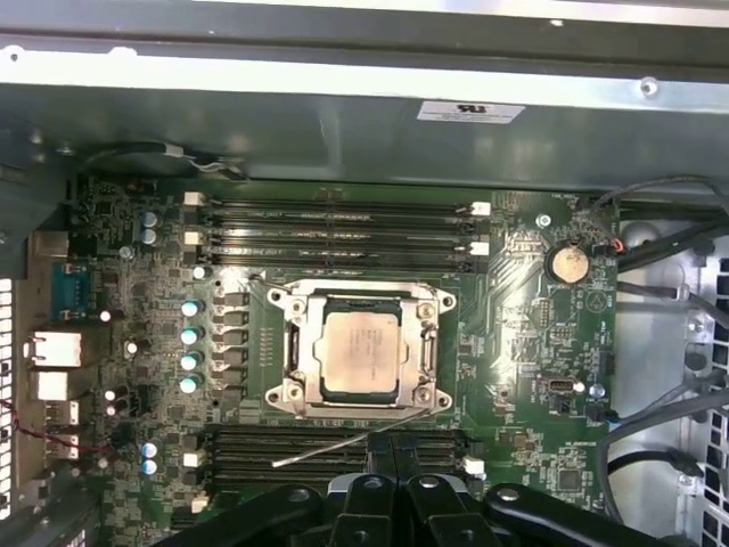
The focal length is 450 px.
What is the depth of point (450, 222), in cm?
24.6
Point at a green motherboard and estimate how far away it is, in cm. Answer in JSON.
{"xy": [522, 259], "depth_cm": 25.0}
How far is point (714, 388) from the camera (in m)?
0.257
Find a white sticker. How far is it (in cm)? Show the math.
Position in the image: (434, 111)
Edge pixels: (420, 110), (517, 114)
Apparent span = sqrt((517 - 420)**2 + (114 - 110)**2) = 97 px
Real span ~ 3.0 cm
Depth = focal length * real span / apparent span = 450 * 3.0 / 97 = 13.9 cm
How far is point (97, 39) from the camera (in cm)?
9.6
